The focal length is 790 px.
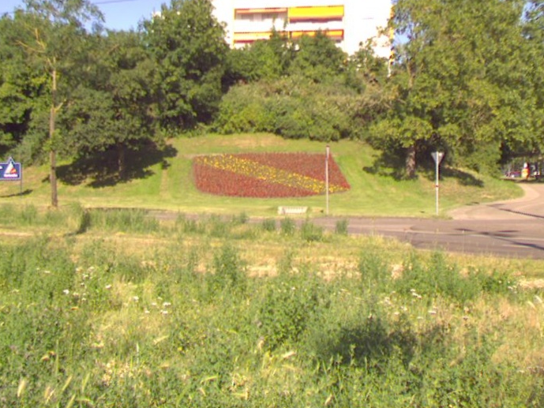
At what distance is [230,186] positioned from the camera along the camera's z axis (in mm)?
44812

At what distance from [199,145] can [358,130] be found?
10888mm

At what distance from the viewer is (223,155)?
5090 cm

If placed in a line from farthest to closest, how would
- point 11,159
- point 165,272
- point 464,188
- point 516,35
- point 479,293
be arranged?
point 516,35 > point 11,159 > point 464,188 > point 165,272 > point 479,293

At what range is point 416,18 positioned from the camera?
45.8 meters

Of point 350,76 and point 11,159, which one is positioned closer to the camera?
point 11,159

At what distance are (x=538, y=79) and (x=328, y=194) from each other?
36.1 m

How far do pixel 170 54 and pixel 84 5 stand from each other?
2836cm

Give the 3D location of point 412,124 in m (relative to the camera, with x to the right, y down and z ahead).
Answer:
(7.81, -4.38, 44.29)

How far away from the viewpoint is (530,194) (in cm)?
5668

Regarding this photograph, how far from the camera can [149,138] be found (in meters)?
48.0

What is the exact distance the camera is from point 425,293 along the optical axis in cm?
910

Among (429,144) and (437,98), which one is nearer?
(437,98)

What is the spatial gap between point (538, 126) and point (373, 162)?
2548cm

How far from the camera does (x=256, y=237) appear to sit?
18.1 metres

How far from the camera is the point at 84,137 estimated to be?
139ft

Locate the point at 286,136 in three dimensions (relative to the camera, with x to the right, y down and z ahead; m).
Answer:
(0.95, -4.51, 53.30)

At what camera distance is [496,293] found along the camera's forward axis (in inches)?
372

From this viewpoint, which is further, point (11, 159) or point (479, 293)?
point (11, 159)

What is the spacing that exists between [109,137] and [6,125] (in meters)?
14.3

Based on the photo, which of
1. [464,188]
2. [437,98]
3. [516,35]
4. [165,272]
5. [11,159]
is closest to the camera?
[165,272]

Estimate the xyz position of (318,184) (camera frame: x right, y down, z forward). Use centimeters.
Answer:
(265, -112, 4565)

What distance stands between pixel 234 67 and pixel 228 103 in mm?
3775
